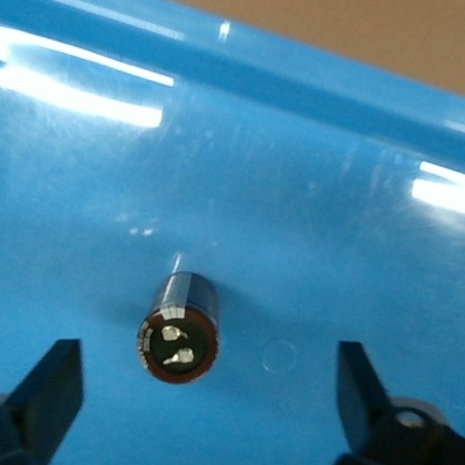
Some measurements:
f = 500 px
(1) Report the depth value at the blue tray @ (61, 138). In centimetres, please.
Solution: 21.8 centimetres
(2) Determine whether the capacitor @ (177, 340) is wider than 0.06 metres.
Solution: no
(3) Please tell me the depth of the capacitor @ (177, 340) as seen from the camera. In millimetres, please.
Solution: 181 millimetres
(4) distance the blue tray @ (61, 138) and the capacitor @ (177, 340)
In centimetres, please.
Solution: 10.3 centimetres
